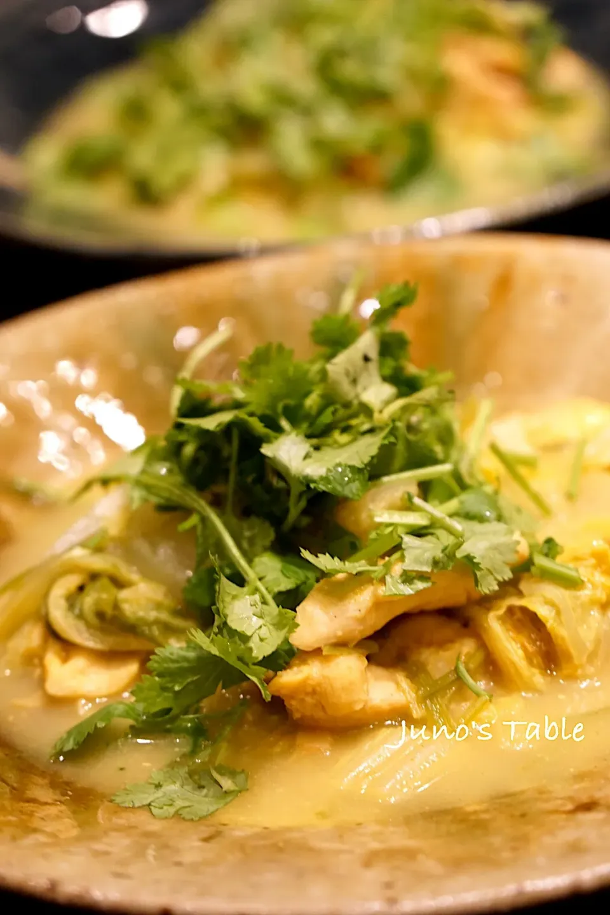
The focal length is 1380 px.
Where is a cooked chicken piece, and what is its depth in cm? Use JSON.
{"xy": [370, 607], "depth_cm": 26.6}
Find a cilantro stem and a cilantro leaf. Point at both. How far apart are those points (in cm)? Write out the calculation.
Cilantro stem: at (208, 515), depth ≈ 28.2 cm
Cilantro leaf: at (185, 792), depth ≈ 26.0 cm
Gap in the image plane ≈ 5.1 cm
Depth gap = 28.2 - 26.0 = 2.2 cm
Distance = √(gap in the image plane² + depth gap²) = √(5.1² + 2.2²) = 5.6 cm
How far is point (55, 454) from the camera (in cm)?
36.0
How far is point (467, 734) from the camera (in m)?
0.269
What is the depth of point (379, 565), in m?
0.270
